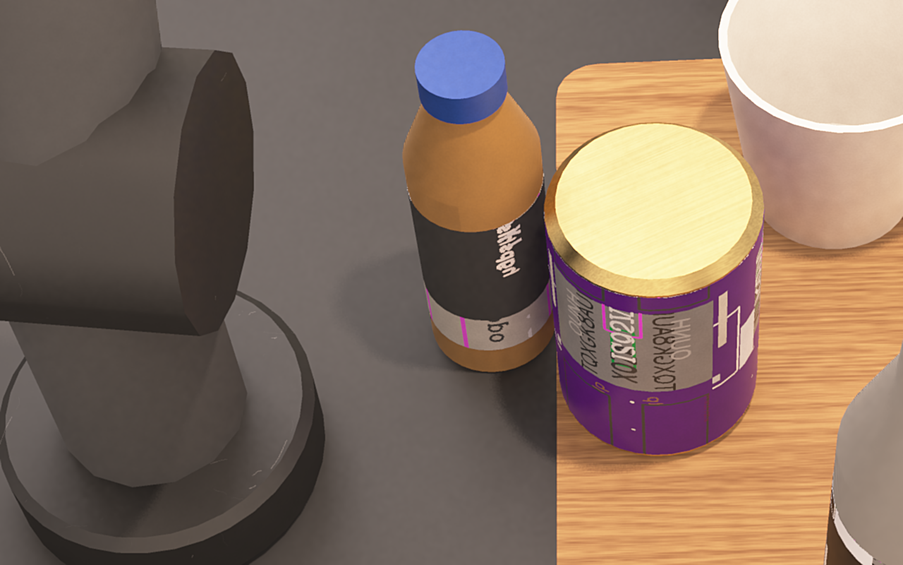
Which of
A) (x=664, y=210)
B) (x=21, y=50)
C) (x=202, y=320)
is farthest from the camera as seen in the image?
(x=664, y=210)

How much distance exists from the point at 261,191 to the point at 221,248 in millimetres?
204

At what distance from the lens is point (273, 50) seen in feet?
3.014

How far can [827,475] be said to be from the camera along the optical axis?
2.529 ft

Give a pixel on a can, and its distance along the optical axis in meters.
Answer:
[655,285], 0.694 meters

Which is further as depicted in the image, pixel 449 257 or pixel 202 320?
pixel 449 257

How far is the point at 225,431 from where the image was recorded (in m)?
0.757

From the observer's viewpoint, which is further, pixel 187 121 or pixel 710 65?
pixel 710 65

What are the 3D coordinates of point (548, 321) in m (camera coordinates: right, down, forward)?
(0.037, 0.015, 0.806)

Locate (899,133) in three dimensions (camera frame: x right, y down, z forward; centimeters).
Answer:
(16.0, -5.3, 75.6)

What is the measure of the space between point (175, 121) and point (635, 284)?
0.166m

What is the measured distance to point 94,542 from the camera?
74.7 centimetres

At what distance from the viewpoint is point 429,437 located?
0.797m

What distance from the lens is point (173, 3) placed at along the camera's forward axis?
941mm

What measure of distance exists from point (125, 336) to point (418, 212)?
120 millimetres

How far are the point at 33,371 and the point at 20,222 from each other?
0.108m

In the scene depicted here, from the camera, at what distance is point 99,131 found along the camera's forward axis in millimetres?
624

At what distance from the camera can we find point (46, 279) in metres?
0.637
